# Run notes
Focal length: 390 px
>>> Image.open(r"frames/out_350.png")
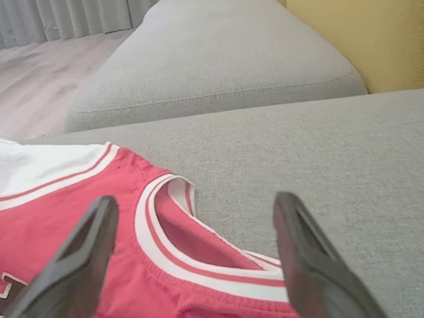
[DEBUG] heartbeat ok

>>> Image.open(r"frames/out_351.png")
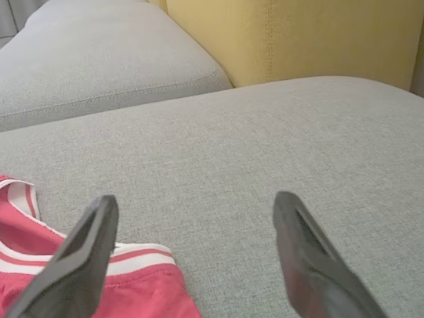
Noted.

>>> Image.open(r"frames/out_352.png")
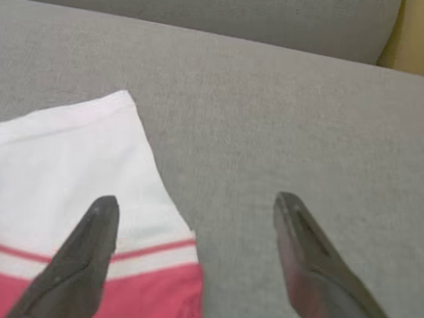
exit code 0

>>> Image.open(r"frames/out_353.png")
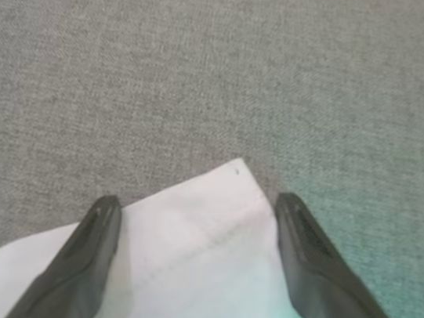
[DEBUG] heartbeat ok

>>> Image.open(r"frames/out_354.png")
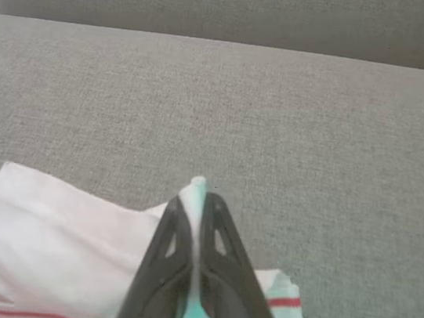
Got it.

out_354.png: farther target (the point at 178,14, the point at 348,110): the point at 178,14
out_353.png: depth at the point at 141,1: 131 millimeters
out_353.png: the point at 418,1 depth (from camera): 144 millimeters
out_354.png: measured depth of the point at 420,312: 179 millimeters
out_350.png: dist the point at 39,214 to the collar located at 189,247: 110 millimeters
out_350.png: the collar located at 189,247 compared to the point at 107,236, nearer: the point at 107,236
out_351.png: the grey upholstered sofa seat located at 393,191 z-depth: 295 millimeters
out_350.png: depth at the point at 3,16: 3745 millimeters
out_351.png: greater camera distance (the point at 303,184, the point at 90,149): the point at 90,149
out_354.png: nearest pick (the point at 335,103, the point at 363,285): the point at 363,285
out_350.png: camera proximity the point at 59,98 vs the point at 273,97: the point at 273,97
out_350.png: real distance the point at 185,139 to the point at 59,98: 1819 millimeters
